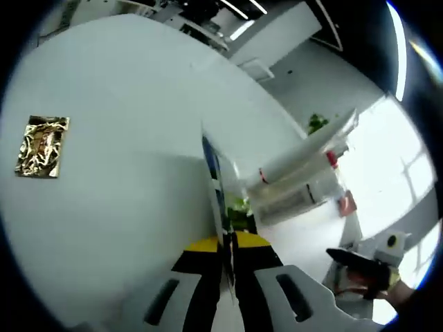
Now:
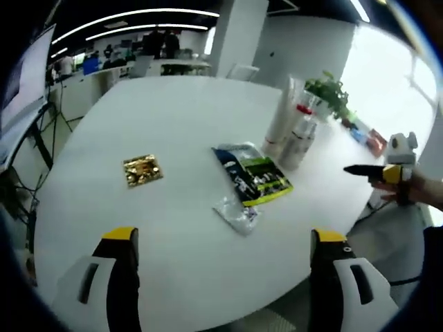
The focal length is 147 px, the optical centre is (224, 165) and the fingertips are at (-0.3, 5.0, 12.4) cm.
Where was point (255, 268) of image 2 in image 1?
out of view
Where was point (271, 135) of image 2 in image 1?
[271, 171]
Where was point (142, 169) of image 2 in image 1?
[39, 144]
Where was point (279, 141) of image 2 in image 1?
[275, 182]
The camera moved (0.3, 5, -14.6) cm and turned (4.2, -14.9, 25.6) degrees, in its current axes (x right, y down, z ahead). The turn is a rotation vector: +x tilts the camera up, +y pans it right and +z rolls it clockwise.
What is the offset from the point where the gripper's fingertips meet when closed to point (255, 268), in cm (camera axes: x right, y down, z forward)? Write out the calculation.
In image 1: out of view, so can't triangulate
Estimated depth ≈ 15.2 cm
Right of the camera ≈ 4.0 cm
Down from the camera ≈ 13.3 cm
From the fingertips = (right, down, depth) - fingertips = (4.0, 13.3, 15.2) - (-0.3, 5.0, 12.4) = (4.3, 8.3, 2.8) cm
Between the fingers? no
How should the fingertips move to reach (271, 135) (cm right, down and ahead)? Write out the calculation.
In image 1: (271, 171)
Lens distortion: small
Without the rotation = (271, 171) rotated by (-4.2, 14.9, -25.6) degrees = (317, 150)
Parallax in x = 317 - 271 = 46 px
Pixels from centre = 317 - 224 = 93 px
Depth = (focal length * move right - pixels from centre * move ahead) / parallax = (147 * 0.3 - 93 * (-14.6)) / 46 = (44.1 - (-1357.8)) / 46 = 1401.9 / 46 = 30.5 cm
Right of the camera ≈ 10.2 cm
Down from the camera ≈ -6.5 cm
From the fingertips = (right, down, depth) - fingertips = (10.2, -6.5, 30.5) - (-0.3, 5.0, 12.4) = (10.5, -11.5, 18.1) cm
Between the fingers? no
